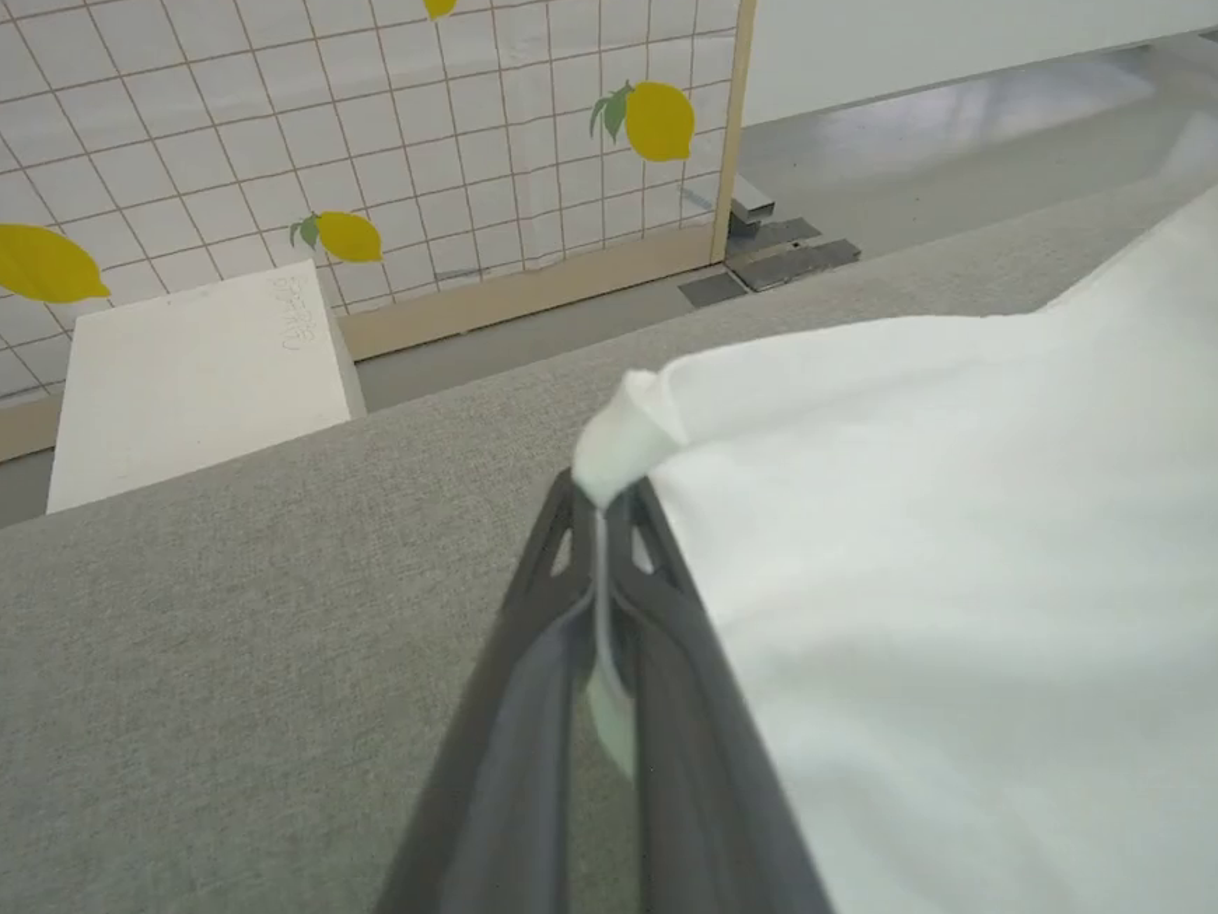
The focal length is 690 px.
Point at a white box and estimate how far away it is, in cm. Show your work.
Position in the image: (193, 378)
Opposite edges: (60, 416), (343, 336)
Size in the image = sqrt((343 - 60)^2 + (416 - 336)^2) = 294 px
Real size ≈ 23.5 cm
Depth = focal length * real size / size in the image = 690 * 23.5 / 294 = 55.2 cm
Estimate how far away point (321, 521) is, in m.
0.203
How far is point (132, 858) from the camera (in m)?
0.144
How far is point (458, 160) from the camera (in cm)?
66.0
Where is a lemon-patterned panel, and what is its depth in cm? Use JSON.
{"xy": [172, 128], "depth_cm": 55.1}
